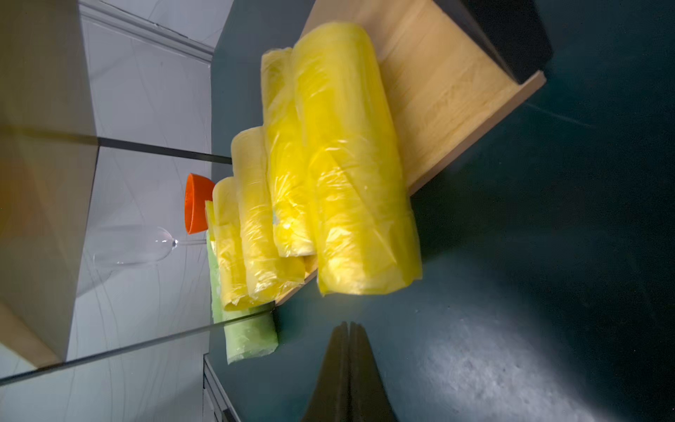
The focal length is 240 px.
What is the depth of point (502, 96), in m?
0.104
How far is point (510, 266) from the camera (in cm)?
10.6
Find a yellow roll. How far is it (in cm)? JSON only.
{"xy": [366, 241], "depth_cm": 10.4}
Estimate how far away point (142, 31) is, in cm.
55.8
